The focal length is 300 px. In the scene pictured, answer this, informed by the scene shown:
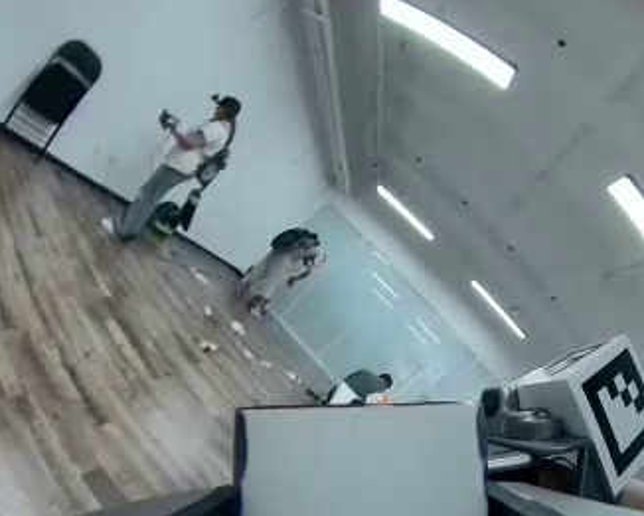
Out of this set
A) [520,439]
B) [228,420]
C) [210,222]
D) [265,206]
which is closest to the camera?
[520,439]

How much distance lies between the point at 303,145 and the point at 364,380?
3.913 meters

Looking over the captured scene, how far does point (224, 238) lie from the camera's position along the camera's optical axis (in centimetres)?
538.5

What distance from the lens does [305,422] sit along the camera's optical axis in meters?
0.058

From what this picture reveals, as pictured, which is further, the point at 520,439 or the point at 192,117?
the point at 192,117

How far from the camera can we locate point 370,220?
6.410 m

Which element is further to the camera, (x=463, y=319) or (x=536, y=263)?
(x=463, y=319)

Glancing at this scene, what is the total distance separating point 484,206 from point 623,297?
2508 millimetres

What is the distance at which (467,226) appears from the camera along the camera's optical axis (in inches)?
195.06

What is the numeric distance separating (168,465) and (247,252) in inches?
210.97

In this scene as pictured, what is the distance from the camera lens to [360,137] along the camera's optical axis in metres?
5.432

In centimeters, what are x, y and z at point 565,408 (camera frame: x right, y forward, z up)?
(11.8, 10.3, -6.6)

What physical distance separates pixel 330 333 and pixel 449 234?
10.412ft

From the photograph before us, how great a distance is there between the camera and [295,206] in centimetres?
621.7

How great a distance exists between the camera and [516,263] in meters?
4.585

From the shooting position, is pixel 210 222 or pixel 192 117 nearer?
pixel 192 117

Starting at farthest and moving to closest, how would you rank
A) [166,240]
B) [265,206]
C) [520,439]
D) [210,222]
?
1. [265,206]
2. [210,222]
3. [166,240]
4. [520,439]

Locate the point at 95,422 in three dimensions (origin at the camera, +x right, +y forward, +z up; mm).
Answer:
(-889, 901, -554)

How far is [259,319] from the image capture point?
183.42 inches

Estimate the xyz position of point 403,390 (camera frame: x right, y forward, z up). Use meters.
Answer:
(1.544, 5.112, -2.478)

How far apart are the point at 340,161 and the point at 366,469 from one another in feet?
18.566

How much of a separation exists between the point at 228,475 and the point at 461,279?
567.4cm

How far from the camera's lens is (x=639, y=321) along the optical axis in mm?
2594
